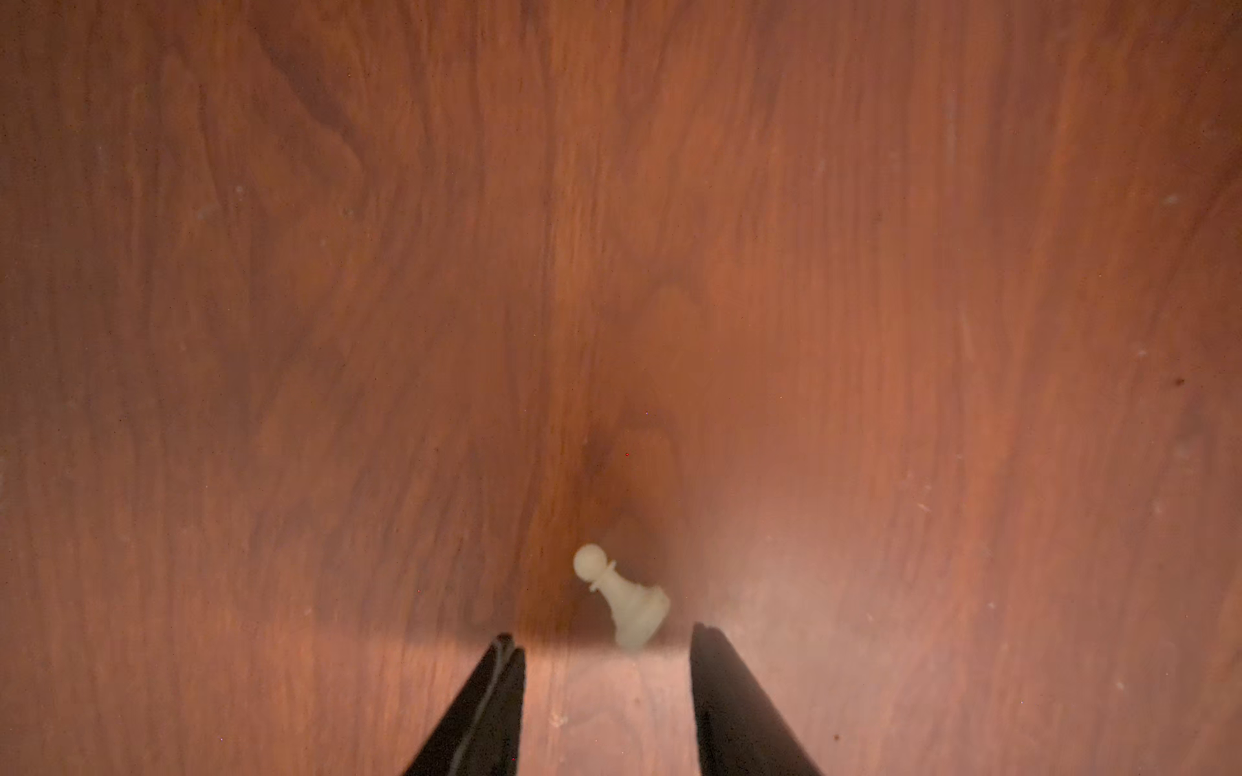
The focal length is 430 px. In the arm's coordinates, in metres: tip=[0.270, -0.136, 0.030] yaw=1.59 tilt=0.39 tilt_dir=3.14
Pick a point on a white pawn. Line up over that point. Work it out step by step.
White pawn: pixel (640, 604)
Where the gripper would land: (614, 584)
Error right in the image ≈ 0.007 m
Error up in the image ≈ -0.006 m
Image right, in the arm's axes = (cos(yaw), sin(yaw)) = (cos(1.59), sin(1.59)) = (-0.019, 1.000)
Image up, in the arm's axes = (-sin(yaw), cos(yaw)) = (-1.000, -0.019)
Move = error right * image right + error up * image up = 0.007 * (-0.019, 1.000) + (-0.006) * (-1.000, -0.019) = (0.006, 0.007) m
New position = tip + move = (0.270, -0.136) + (0.006, 0.007) = (0.276, -0.129) m
Distance to move = sqrt(0.006^2 + 0.007^2) = 0.009 m
Lined up to begin with (within 0.02 m)? 0.009 < 0.02, so yes
